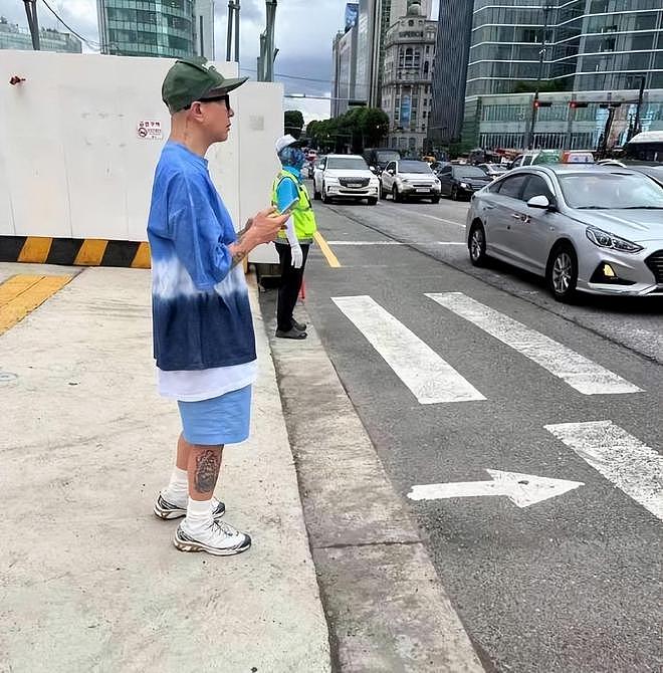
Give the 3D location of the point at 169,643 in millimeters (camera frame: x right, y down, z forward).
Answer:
(-560, 1060, 2314)

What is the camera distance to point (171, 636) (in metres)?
2.35

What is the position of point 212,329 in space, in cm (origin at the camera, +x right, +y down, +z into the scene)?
(-44, -2, 247)

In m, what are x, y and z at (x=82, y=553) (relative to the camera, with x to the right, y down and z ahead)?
(-1.03, 0.90, 2.79)

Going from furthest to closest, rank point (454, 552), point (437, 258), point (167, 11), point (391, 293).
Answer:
1. point (167, 11)
2. point (437, 258)
3. point (391, 293)
4. point (454, 552)

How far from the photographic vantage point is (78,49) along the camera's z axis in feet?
86.3

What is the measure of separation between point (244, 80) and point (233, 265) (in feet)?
2.36

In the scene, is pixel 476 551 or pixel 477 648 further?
pixel 476 551

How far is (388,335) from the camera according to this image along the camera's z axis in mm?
6754

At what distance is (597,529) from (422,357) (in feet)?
9.64

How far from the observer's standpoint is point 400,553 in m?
3.03

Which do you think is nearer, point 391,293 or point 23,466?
point 23,466

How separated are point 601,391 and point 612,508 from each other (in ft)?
6.20

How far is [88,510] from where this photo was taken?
3.12 m

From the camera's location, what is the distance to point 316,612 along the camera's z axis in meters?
2.53

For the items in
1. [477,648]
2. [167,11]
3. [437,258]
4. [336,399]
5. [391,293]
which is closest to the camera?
[477,648]

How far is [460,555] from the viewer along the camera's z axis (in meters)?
3.04

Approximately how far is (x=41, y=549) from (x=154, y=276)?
50.1 inches

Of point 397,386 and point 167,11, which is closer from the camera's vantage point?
point 397,386

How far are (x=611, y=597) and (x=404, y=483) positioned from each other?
1.25 m

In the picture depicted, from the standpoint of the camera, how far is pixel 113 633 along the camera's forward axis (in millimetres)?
2346

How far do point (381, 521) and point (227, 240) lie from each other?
163cm

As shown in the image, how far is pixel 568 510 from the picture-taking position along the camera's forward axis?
3.44m
